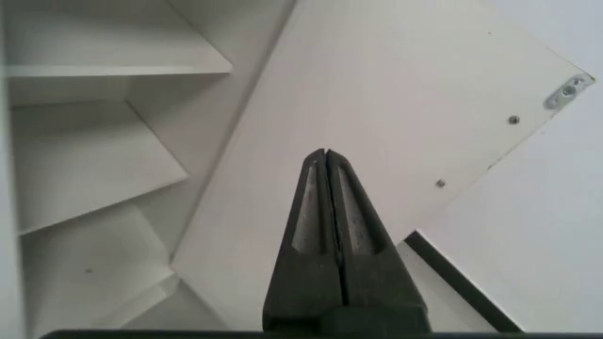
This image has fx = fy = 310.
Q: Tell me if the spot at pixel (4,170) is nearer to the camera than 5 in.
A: no
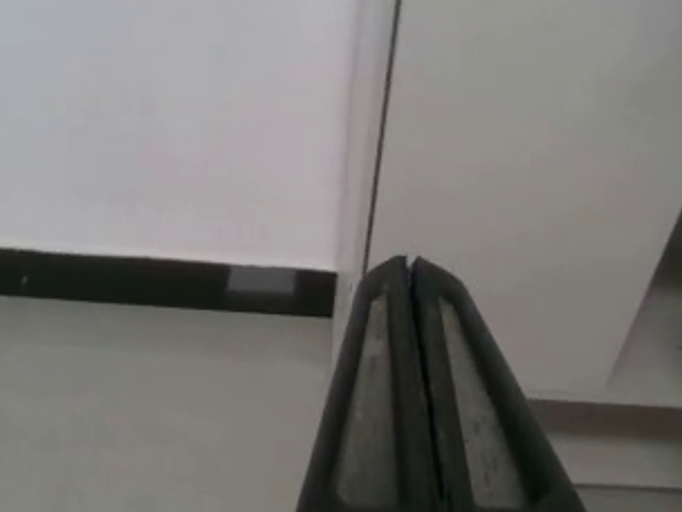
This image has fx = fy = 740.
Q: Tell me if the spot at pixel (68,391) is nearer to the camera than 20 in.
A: no
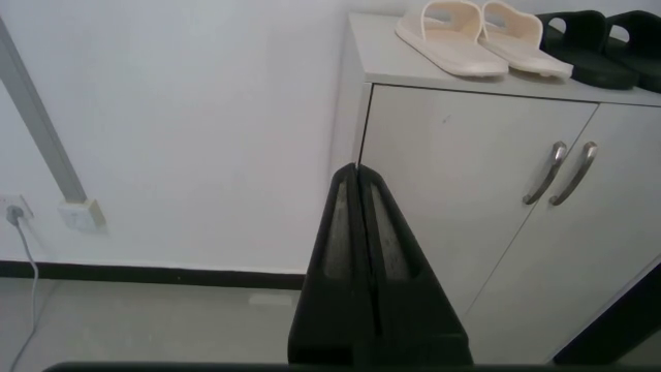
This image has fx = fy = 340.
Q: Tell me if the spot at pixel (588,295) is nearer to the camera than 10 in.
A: no
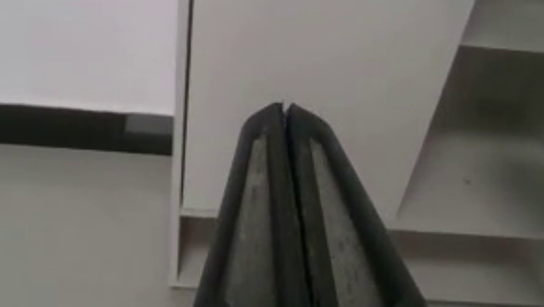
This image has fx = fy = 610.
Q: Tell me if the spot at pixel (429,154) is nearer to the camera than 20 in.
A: no
